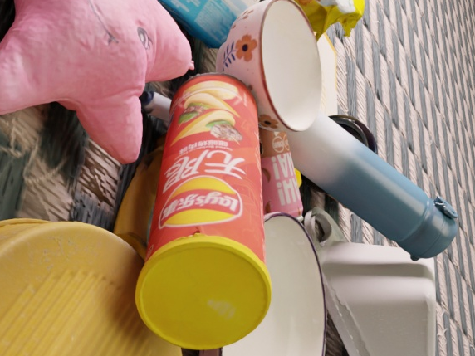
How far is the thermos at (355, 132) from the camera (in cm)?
88.2
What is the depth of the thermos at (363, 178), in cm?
77.9
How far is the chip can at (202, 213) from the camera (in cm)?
49.3
